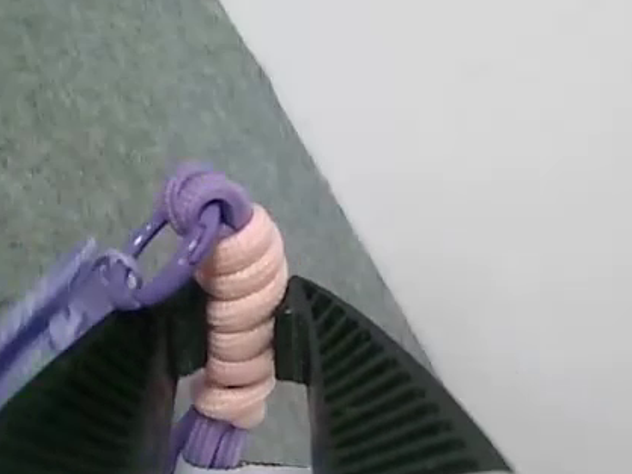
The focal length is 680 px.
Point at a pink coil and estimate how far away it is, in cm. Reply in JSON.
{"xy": [236, 294], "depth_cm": 12.7}
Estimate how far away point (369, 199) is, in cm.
52.6
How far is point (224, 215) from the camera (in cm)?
12.7
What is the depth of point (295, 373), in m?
0.123
